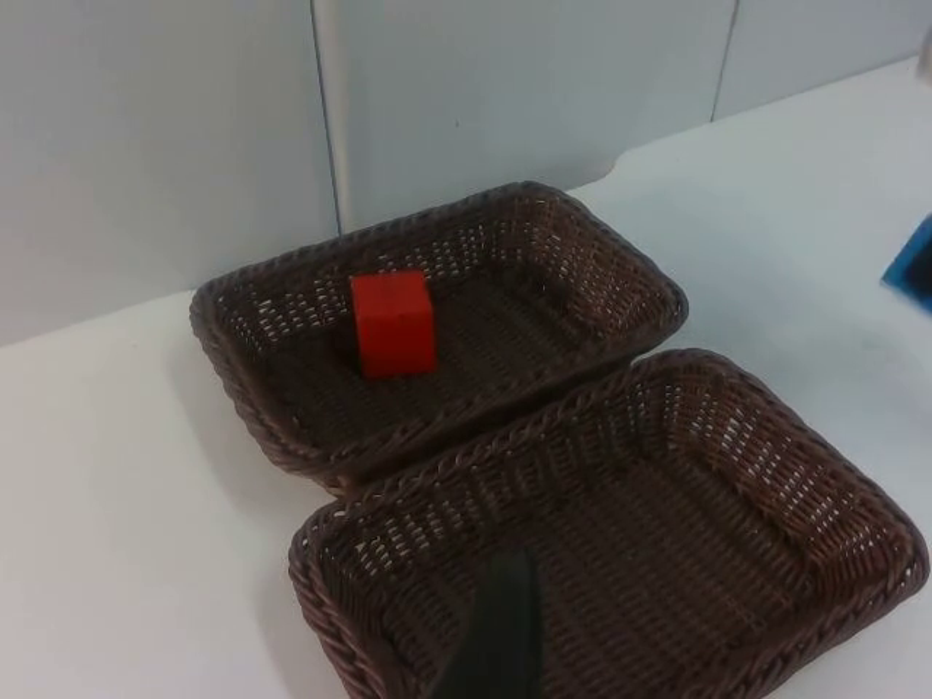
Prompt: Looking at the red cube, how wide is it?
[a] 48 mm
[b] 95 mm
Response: a

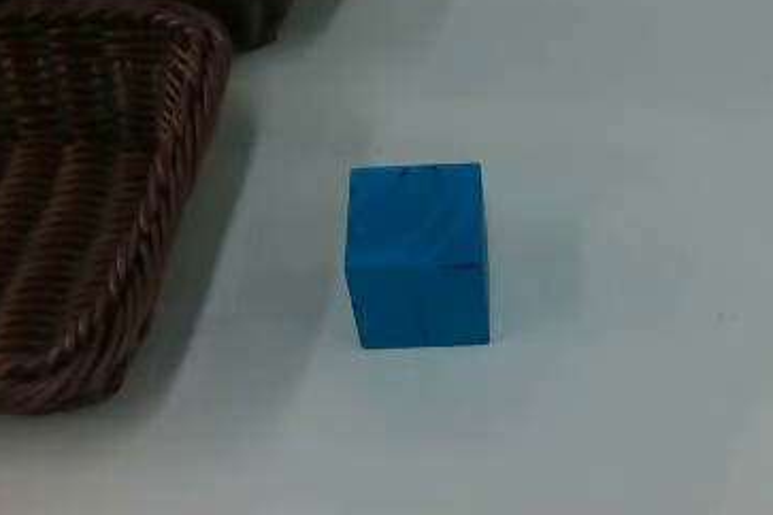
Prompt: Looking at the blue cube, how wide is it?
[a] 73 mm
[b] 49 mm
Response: b

